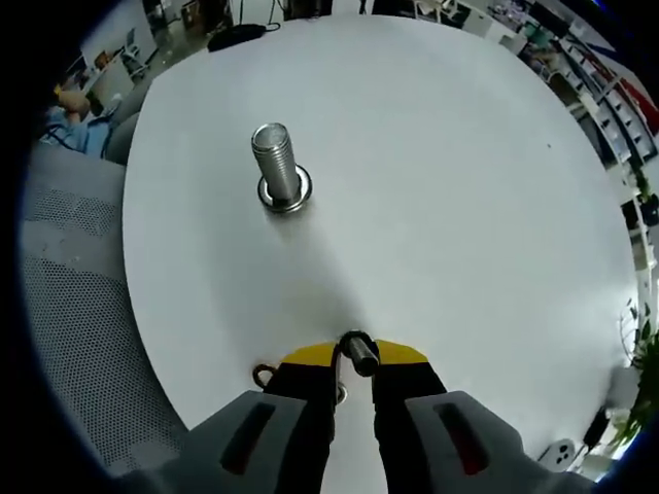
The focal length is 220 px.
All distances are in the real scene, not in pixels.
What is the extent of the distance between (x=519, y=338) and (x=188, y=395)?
0.29 meters

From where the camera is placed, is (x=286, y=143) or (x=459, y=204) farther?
(x=459, y=204)

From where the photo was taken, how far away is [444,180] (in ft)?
0.56

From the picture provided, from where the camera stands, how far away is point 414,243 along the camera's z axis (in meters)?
0.15

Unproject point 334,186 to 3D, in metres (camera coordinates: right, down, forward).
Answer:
(-0.009, -0.045, 0.158)

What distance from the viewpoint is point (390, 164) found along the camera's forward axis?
0.17 meters

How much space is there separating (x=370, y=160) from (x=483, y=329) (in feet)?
0.55

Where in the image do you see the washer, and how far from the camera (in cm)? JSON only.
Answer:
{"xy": [343, 393], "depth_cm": 12.1}

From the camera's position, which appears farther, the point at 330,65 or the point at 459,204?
the point at 330,65

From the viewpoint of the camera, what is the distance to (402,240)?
0.15 m

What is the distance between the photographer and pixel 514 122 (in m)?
0.23

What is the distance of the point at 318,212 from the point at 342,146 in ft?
0.21

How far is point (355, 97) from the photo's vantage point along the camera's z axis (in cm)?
18.9

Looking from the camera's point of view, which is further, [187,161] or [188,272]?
[187,161]

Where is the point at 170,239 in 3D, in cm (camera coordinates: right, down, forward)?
(-14.3, -0.7, 13.5)

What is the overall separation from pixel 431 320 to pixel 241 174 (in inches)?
7.20

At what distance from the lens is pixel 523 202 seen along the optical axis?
181 mm

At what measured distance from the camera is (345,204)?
0.510 ft
